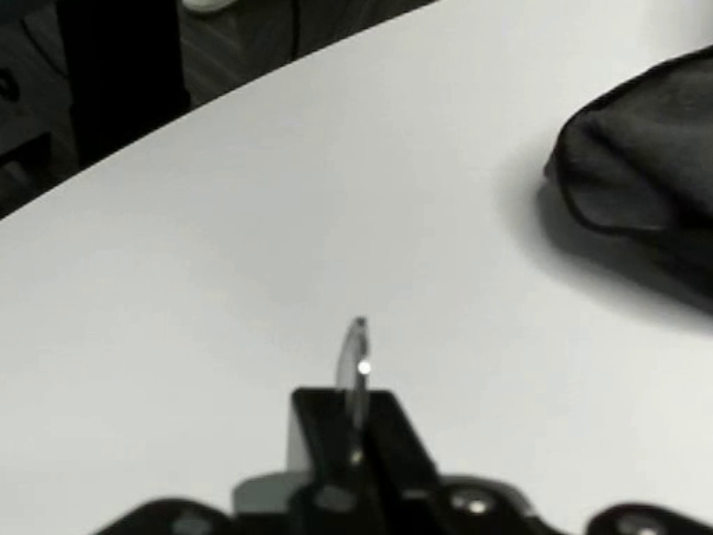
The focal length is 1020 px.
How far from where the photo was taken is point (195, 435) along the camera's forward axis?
0.35m

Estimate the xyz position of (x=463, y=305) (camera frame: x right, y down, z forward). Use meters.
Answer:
(0.039, 0.015, 0.402)

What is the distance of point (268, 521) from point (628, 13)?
0.47 meters

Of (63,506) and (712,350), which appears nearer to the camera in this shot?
(63,506)

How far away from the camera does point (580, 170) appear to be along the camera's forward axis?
41.8 cm

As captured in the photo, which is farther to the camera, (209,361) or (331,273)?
(331,273)

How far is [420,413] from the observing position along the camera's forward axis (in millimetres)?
365

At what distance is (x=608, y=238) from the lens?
43.2 cm

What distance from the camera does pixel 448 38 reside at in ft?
1.73

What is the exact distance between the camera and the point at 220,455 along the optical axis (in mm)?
346

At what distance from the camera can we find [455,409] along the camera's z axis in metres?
0.37

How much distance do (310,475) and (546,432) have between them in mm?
234

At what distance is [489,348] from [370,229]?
75 mm

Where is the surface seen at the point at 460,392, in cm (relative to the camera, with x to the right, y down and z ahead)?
(3.6, 4.5, 37.2)

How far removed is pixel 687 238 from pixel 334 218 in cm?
13.1

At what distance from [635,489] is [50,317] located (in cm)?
21.7

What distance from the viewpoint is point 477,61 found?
1.684 feet

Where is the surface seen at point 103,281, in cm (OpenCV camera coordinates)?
(-10.1, 0.5, 40.0)

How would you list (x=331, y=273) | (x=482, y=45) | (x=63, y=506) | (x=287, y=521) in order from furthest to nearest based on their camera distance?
1. (x=482, y=45)
2. (x=331, y=273)
3. (x=63, y=506)
4. (x=287, y=521)

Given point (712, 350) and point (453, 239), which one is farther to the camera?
point (453, 239)

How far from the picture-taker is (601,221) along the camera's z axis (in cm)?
40.3

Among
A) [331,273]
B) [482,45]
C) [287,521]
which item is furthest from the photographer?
[482,45]
